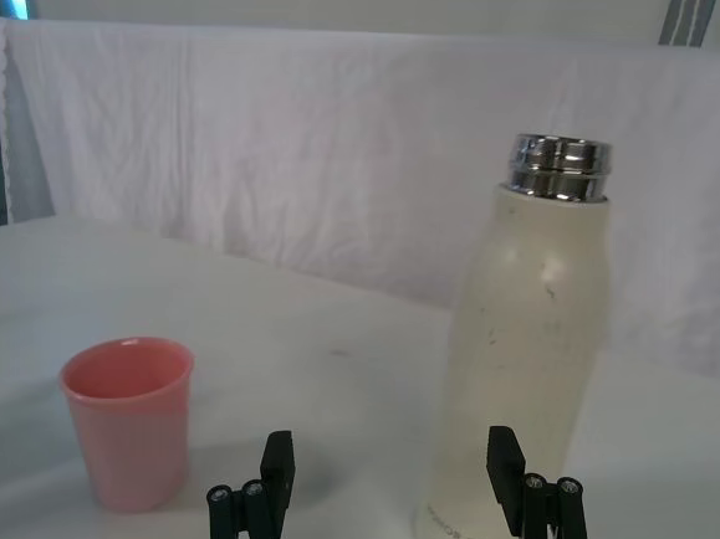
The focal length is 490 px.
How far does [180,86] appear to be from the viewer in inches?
29.91

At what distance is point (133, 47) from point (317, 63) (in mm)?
333

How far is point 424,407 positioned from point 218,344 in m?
0.210

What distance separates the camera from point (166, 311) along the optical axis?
53.7 centimetres

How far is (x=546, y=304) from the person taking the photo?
0.186m

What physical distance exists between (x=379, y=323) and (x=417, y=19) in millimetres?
527

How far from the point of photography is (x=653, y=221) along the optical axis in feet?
1.712

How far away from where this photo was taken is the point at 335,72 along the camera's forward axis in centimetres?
64.4

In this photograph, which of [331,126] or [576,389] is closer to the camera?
[576,389]

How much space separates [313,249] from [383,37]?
30.0 cm

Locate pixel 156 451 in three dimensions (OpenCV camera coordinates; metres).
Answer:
(-0.113, 0.101, 0.269)

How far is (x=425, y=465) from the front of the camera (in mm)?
335

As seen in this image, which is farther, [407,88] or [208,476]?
[407,88]

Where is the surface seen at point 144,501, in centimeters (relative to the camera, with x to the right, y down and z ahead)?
(-12.3, 13.3, 27.7)

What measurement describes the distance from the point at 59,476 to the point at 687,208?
0.602m

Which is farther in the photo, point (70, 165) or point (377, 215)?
point (70, 165)

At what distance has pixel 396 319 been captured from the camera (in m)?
0.559

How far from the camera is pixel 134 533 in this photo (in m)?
0.267

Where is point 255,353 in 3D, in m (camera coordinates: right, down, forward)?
(-0.099, 0.080, 0.465)

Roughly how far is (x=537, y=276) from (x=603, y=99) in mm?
422

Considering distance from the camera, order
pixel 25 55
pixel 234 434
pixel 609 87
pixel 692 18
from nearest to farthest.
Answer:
1. pixel 234 434
2. pixel 609 87
3. pixel 692 18
4. pixel 25 55

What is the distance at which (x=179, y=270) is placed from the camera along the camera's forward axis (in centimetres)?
65.3

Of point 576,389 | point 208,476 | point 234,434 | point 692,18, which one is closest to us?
point 576,389
